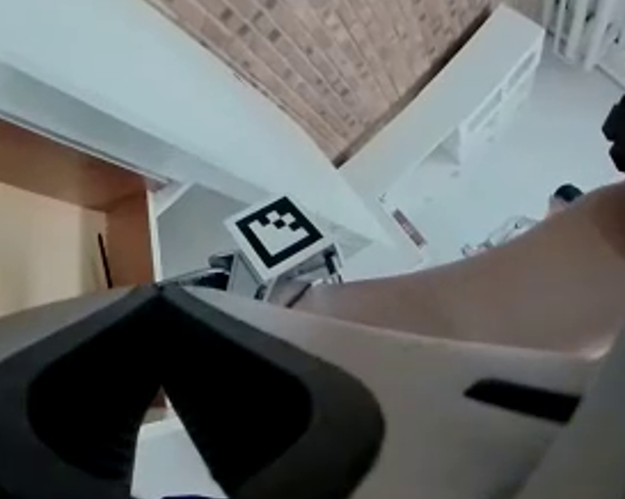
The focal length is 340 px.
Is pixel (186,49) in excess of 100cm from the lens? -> no
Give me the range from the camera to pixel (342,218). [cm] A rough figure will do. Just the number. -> 79
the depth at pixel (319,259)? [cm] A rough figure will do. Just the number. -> 29
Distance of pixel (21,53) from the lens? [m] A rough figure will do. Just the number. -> 0.14
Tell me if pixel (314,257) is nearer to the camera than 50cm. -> yes
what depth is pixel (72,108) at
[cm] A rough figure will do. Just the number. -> 24
